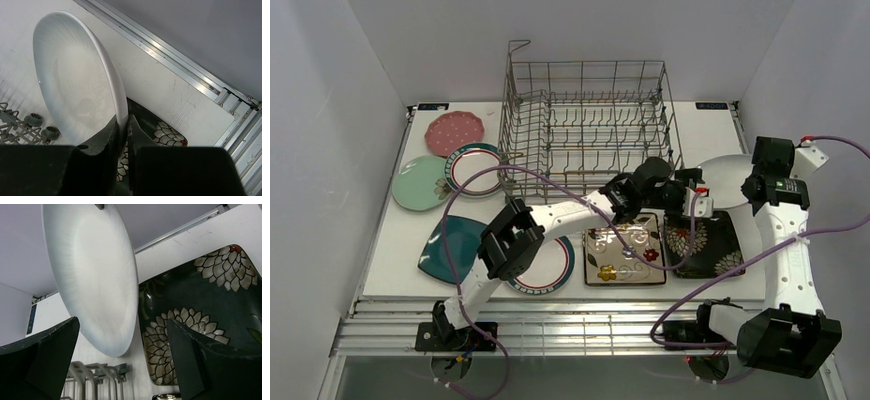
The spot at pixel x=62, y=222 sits twenty-three centimetres from the camera.
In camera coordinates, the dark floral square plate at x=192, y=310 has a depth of twenty-seven centimetres.
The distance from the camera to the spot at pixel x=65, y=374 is twelve centimetres.
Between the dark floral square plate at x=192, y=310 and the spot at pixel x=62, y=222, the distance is twenty-four centimetres.
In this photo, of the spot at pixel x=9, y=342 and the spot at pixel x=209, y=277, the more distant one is the spot at pixel x=9, y=342.
